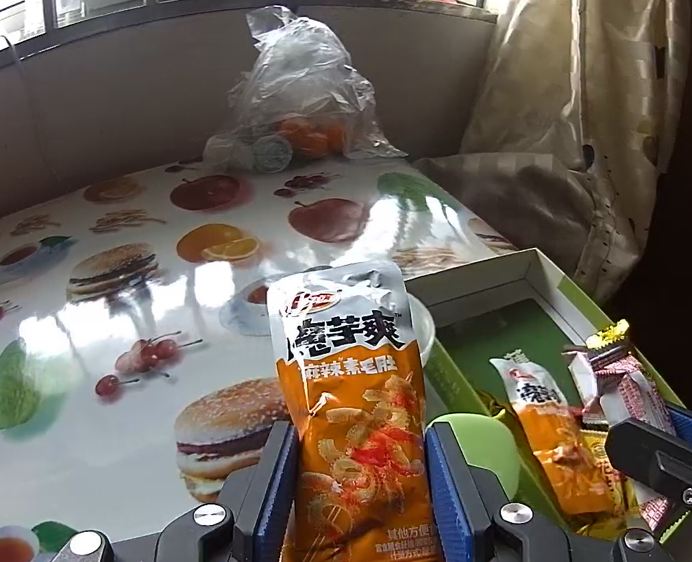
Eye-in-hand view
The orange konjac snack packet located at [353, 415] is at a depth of 11.6 centimeters.
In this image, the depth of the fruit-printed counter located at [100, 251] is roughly 37.2 centimeters.
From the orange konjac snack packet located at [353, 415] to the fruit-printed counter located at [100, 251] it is 36.4 centimeters.
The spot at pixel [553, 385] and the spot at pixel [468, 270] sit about 11.1 centimeters from each other.
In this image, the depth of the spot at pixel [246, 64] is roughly 53.1 centimeters.
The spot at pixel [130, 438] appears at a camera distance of 22.8 centimeters.
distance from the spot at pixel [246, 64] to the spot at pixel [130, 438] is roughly 50.6 centimeters
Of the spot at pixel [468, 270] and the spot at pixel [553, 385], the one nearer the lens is the spot at pixel [553, 385].
